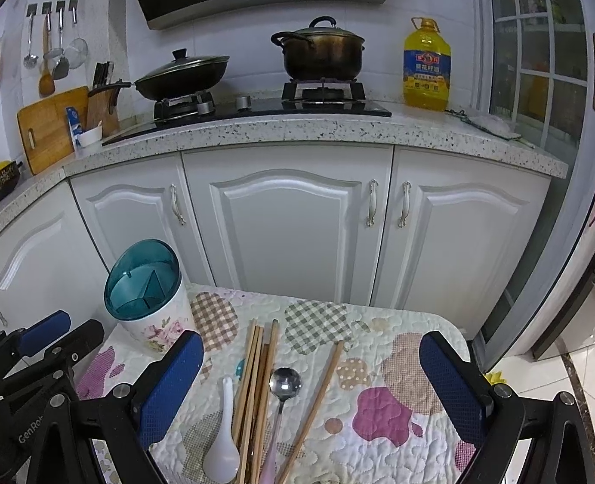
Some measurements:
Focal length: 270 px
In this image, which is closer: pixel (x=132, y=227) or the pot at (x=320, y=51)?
The closer one is the pot at (x=320, y=51).
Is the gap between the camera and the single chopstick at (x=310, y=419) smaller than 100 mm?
no
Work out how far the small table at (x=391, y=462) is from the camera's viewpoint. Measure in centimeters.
That's 21 cm.
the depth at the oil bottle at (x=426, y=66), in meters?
That's 0.65 m.
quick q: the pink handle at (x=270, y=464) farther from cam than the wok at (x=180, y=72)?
no
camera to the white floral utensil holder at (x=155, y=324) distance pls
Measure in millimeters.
Approximately 280 mm.
